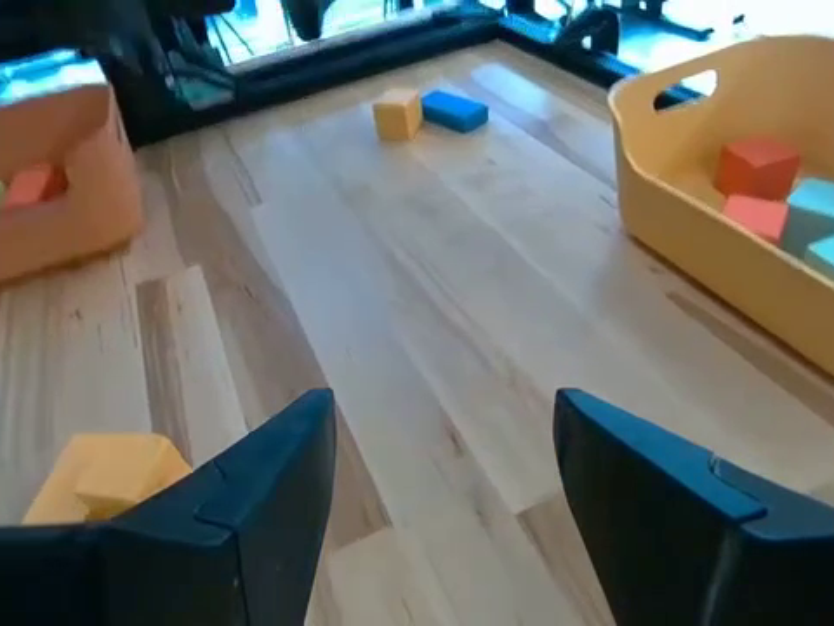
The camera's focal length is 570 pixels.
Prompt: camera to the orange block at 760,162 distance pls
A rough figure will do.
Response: 0.32 metres

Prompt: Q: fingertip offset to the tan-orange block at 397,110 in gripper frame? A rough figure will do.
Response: left: 0.01 metres, up: 0.05 metres, forward: 0.39 metres

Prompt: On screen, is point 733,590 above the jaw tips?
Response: no

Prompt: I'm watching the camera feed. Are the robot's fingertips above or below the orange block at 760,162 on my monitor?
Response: below

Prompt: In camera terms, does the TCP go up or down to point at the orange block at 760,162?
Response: up

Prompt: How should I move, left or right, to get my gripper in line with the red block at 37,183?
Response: left

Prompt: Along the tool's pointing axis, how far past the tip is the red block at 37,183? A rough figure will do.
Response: 0.34 metres

